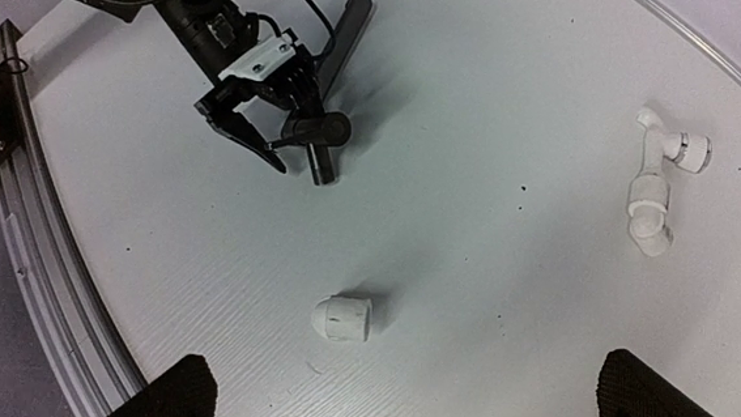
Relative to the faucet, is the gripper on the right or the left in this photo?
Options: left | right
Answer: left
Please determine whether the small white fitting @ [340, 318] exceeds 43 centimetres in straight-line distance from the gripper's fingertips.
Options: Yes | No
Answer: No
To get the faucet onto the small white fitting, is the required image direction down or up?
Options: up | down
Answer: down
